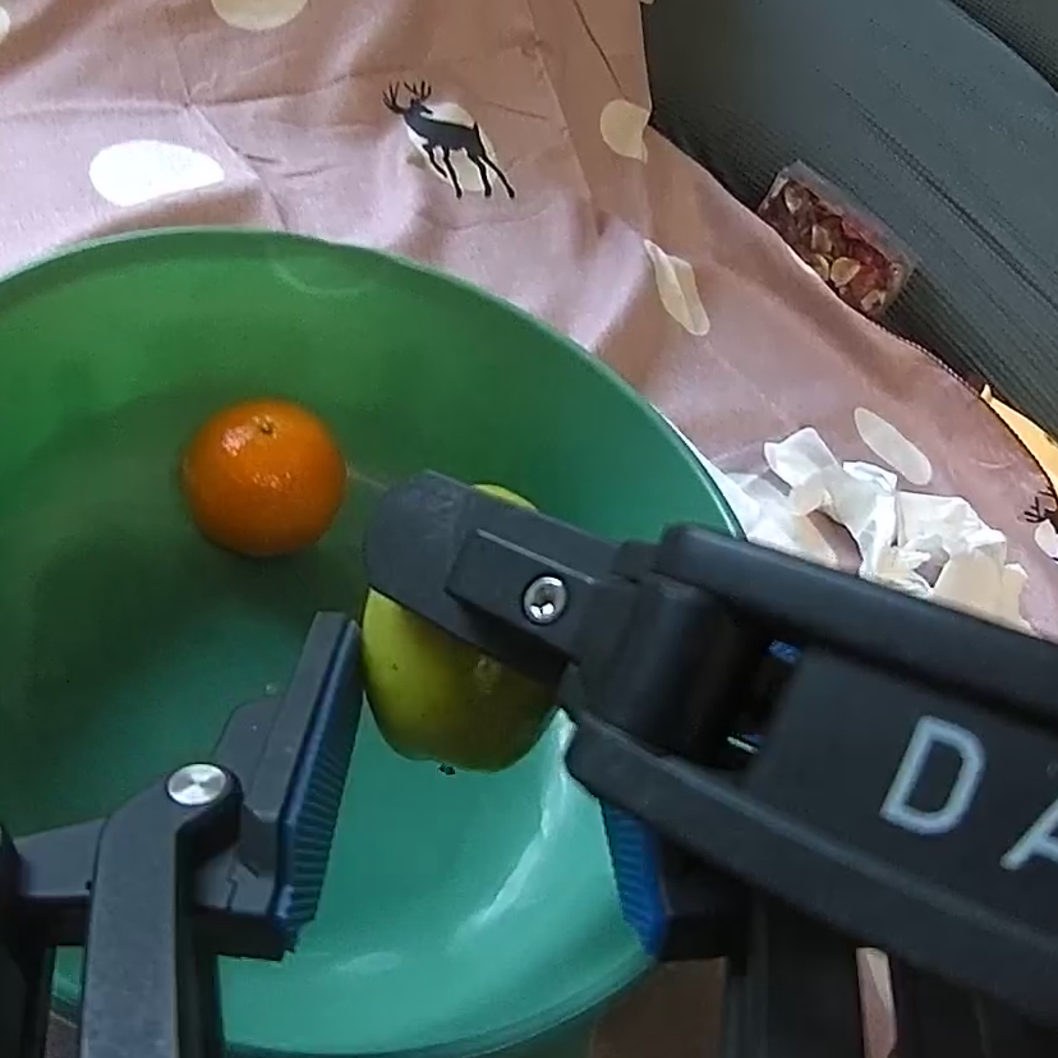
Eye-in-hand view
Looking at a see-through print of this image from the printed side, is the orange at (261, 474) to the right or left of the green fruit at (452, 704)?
left
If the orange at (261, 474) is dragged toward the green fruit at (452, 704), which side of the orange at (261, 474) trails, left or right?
left
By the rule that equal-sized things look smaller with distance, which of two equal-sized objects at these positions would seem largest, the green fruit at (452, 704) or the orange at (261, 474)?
the green fruit
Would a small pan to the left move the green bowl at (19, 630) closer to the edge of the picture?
no
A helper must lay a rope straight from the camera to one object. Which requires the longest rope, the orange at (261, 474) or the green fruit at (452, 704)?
the orange
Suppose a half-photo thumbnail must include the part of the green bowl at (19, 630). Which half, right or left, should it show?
left
